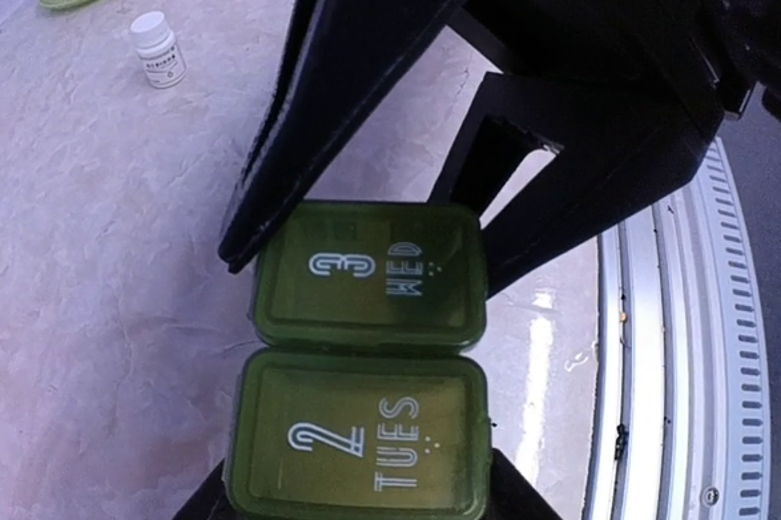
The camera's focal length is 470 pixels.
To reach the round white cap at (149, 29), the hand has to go left.
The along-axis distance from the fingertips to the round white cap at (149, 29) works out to 28.3 cm.
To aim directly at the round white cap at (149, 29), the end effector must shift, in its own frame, up.
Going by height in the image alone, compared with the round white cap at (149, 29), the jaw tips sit lower.
